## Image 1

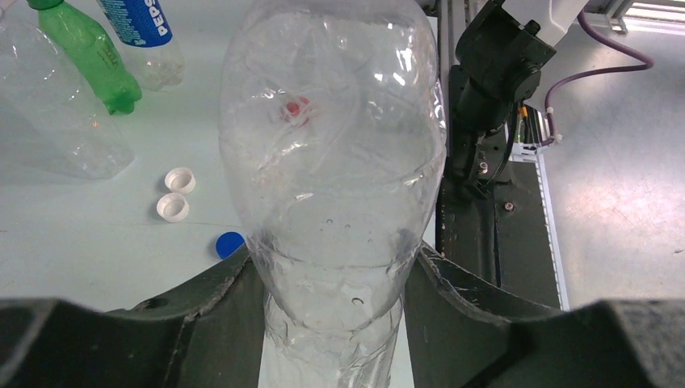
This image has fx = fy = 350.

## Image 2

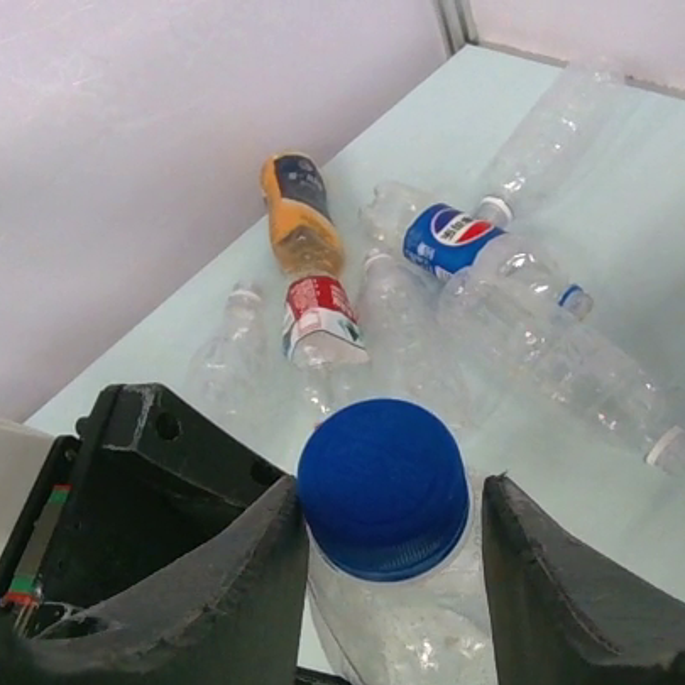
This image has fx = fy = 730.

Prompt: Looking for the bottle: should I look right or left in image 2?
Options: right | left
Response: right

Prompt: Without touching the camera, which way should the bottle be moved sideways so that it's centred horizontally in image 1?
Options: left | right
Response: right

